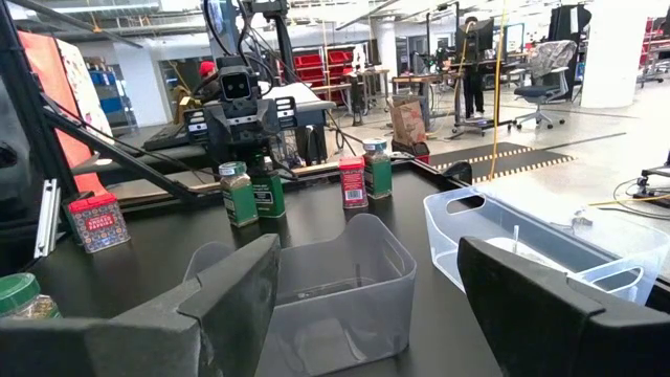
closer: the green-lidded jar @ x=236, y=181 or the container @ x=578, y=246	container
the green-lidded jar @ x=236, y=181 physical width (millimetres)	52
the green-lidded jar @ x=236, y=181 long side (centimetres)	12
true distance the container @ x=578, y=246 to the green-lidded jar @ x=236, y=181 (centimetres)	50
